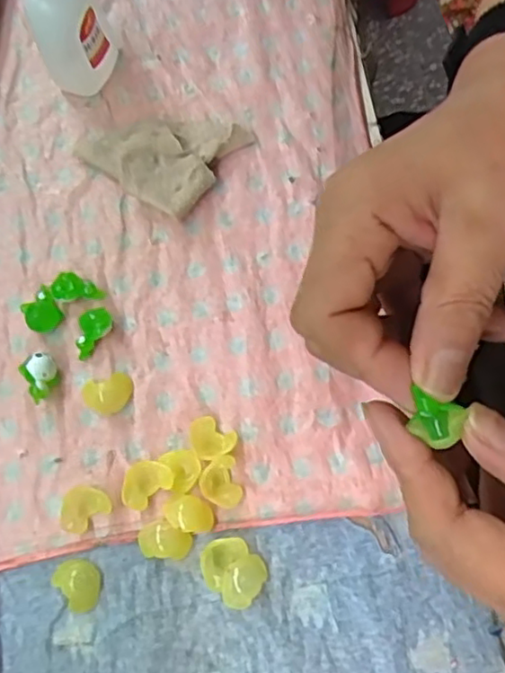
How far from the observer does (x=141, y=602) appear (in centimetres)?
28.7

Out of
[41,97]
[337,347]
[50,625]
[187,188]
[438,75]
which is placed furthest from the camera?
[438,75]

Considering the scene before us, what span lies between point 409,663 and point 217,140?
26.5cm

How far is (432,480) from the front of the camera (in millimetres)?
228

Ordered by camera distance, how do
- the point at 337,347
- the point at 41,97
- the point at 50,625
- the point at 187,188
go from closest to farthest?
the point at 337,347 → the point at 50,625 → the point at 187,188 → the point at 41,97

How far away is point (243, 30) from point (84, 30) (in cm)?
9.1

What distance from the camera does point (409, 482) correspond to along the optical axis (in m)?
0.23

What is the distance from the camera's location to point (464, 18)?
0.33m

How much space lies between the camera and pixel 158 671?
0.912 ft

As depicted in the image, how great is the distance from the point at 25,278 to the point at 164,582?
168mm

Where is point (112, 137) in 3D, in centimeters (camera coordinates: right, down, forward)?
(-7.7, -11.0, 35.5)

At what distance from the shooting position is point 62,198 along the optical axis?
34.9 cm

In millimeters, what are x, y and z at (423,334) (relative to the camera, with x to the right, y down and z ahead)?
(60, -1, 223)

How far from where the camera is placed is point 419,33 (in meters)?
1.15

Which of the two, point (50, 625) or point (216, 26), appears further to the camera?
point (216, 26)

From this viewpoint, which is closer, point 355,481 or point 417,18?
point 355,481

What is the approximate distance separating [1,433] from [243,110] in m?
0.21

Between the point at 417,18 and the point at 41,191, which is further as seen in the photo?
the point at 417,18

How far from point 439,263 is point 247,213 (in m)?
0.14

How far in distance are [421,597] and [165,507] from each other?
0.12m

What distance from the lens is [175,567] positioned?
0.29 m

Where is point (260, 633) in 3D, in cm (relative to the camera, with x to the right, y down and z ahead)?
(0.3, 12.8, 28.0)

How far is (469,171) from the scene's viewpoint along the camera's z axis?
210mm
